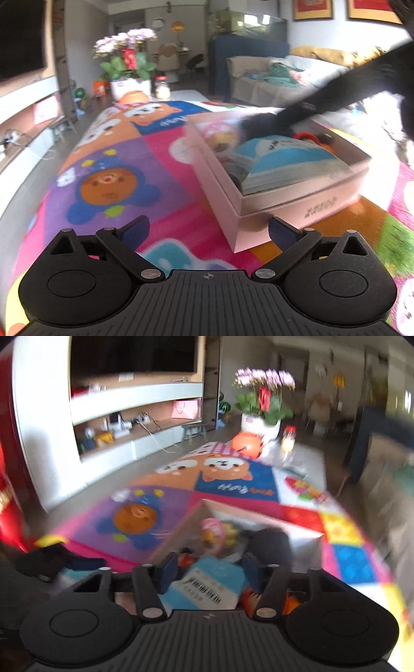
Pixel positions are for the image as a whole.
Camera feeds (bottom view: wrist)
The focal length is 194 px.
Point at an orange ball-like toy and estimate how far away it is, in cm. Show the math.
Position in the image: (248, 445)
Edge pixels: (233, 437), (262, 450)
Size in pixels = sqrt((262 - 233)^2 + (450 - 437)^2) = 32 px
True size ≈ 14.6 cm
Depth = focal length * true size / size in pixels = 194 * 14.6 / 32 = 88.5 cm
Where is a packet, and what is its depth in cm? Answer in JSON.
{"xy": [212, 584], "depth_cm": 19.7}
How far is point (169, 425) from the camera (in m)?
2.008
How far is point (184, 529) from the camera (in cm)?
27.0
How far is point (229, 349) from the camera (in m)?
2.330
